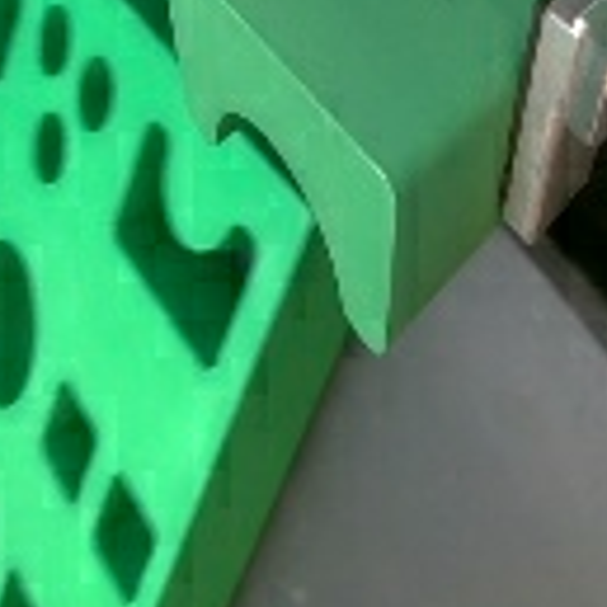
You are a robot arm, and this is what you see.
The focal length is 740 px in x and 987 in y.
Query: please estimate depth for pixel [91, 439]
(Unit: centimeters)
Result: 32.0 centimeters.
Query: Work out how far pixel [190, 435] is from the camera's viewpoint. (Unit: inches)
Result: It's roughly 9.9 inches from the lens.
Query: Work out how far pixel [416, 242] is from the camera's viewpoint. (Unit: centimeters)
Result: Looks like 11.7 centimeters.
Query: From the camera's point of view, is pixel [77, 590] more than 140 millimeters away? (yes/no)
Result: Yes
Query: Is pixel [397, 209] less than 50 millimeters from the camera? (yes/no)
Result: No
